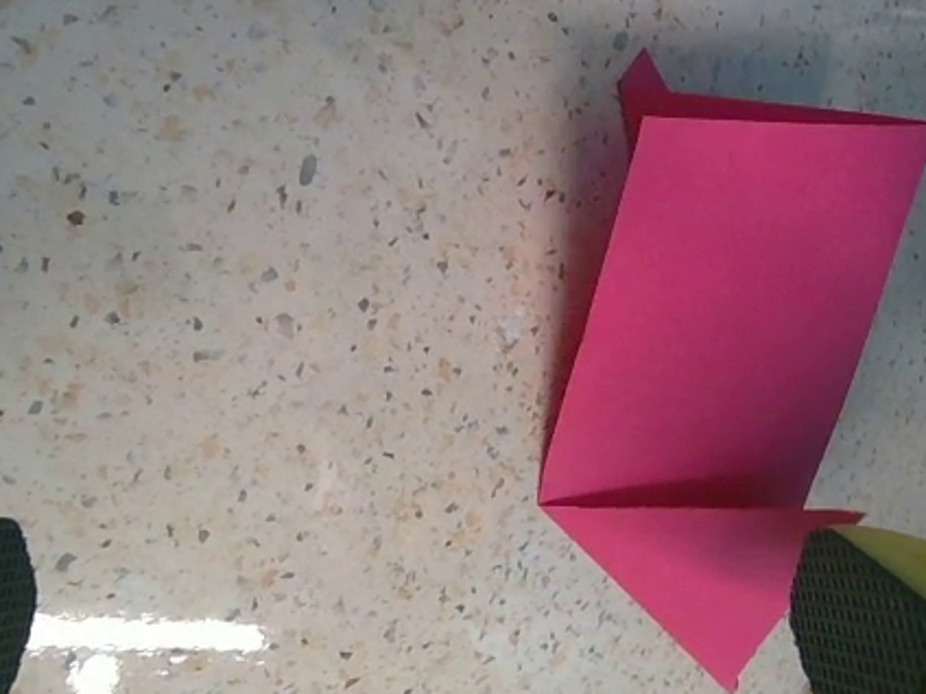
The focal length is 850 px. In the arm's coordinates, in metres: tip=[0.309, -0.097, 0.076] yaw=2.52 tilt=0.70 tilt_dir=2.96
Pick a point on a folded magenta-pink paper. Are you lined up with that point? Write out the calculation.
Folded magenta-pink paper: pixel (750, 317)
Where the gripper would land if lowered vertically: (176, 388)
Gap right in the image: about 0.131 m
Gap up in the image: about -0.004 m
Image right, in the arm's axes = (cos(yaw), sin(yaw)) = (cos(2.52), sin(2.52)) = (-0.813, 0.582)
Image up, in the arm's axes = (-sin(yaw), cos(yaw)) = (-0.582, -0.813)
Move = gap right * image right + gap up * image up = 0.131 * (-0.813, 0.582) + (-0.004) * (-0.582, -0.813) = (-0.104, 0.079) m
Goal = tip + move = (0.309, -0.097) + (-0.104, 0.079) = (0.205, -0.018) m
Distance to move = sqrt((-0.104)^2 + 0.079^2) = 0.131 m
Lined up (within 0.02 m)? 0.131 >= 0.02, so no
